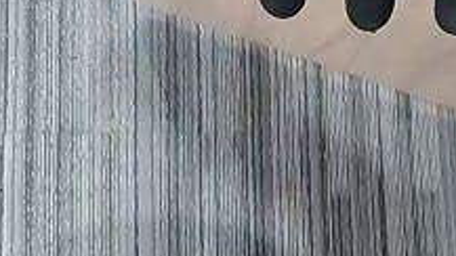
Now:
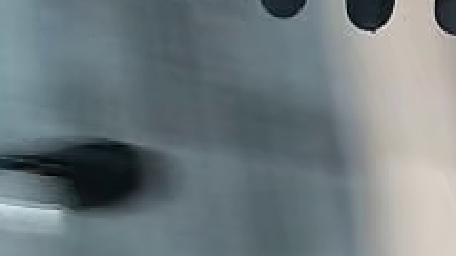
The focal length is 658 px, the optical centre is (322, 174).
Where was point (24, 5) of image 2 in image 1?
[256, 208]
